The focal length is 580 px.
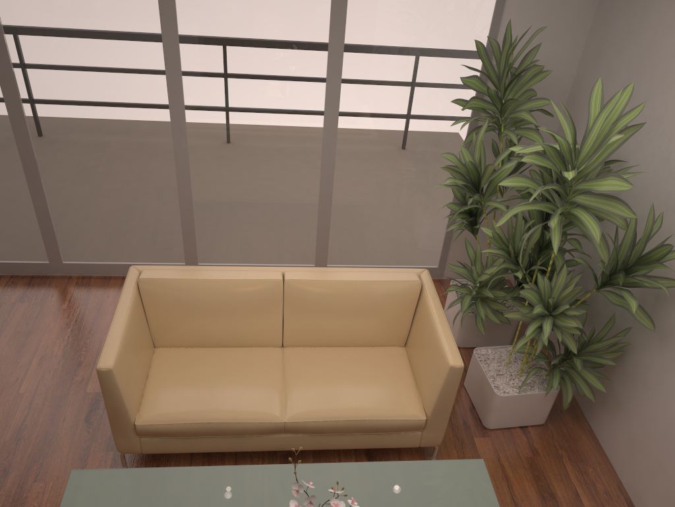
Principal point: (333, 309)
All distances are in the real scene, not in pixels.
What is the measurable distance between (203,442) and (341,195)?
83.3 inches

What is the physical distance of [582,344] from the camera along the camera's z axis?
3.23m

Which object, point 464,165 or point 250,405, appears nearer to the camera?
point 250,405

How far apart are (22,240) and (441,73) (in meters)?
3.24

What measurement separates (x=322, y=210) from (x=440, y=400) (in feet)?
6.28

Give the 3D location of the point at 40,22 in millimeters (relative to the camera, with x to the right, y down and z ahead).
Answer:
(-1731, -1698, 3443)

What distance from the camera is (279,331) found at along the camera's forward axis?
3442mm

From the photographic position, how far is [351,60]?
12.2ft

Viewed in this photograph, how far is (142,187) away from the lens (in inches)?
163

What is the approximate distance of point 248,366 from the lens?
10.9ft

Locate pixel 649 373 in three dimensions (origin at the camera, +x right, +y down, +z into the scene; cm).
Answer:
(171, 34, 314)

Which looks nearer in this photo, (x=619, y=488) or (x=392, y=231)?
(x=619, y=488)

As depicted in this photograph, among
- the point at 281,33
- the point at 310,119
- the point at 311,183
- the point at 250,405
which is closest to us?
the point at 250,405

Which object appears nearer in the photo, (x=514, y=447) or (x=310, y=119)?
(x=514, y=447)

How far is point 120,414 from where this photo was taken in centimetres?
290

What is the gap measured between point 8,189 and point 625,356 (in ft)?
13.7

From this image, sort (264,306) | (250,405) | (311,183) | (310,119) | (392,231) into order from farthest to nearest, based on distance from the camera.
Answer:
(392,231), (311,183), (310,119), (264,306), (250,405)

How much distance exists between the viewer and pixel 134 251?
447 cm

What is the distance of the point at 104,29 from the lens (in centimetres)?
349

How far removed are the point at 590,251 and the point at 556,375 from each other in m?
0.91

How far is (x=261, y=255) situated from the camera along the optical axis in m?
4.59

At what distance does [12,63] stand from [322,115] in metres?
1.94

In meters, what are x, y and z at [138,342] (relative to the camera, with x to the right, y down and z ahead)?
(-1.04, 0.18, 3.12)
